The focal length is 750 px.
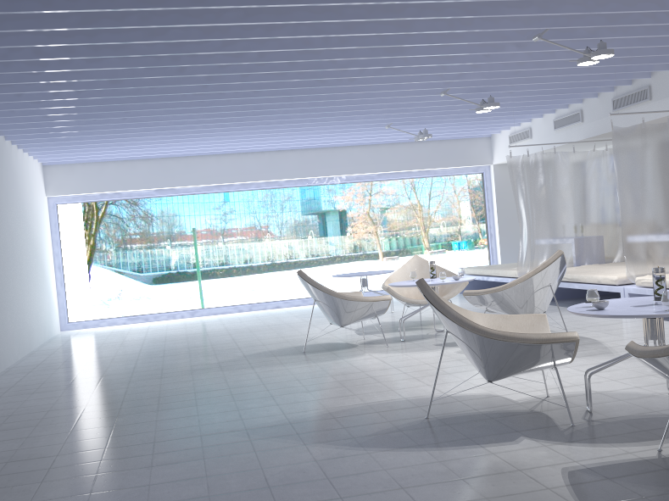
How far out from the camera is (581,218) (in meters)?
9.69

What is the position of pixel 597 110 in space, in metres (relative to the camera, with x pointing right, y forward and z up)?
(3.23, 9.32, 1.72)

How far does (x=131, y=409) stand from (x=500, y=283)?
7.83 meters

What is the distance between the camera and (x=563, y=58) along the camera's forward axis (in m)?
6.89

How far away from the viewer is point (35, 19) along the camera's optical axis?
4625 millimetres

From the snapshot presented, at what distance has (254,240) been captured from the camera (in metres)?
13.4

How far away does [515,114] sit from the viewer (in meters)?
10.2

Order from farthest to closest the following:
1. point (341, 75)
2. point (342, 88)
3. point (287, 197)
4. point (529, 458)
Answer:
point (287, 197) → point (342, 88) → point (341, 75) → point (529, 458)

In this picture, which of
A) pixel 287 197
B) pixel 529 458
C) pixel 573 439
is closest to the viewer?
pixel 529 458

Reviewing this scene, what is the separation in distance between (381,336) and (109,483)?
3743 mm

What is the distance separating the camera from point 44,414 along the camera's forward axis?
16.6ft

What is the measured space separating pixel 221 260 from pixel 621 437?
10388mm

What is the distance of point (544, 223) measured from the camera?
31.3 ft

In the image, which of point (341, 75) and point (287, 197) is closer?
point (341, 75)

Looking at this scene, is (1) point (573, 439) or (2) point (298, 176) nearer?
(1) point (573, 439)

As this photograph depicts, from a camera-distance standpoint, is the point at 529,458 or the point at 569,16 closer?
the point at 529,458

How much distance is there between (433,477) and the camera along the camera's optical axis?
10.1 feet

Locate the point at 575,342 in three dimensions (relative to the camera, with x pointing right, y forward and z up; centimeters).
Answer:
(114, 357, -43)

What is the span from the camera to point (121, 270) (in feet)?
42.2

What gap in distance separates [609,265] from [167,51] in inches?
236

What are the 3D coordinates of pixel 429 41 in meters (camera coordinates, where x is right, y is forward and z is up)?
(0.74, 5.89, 1.63)

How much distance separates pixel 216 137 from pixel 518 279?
524cm

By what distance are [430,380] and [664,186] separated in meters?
3.79
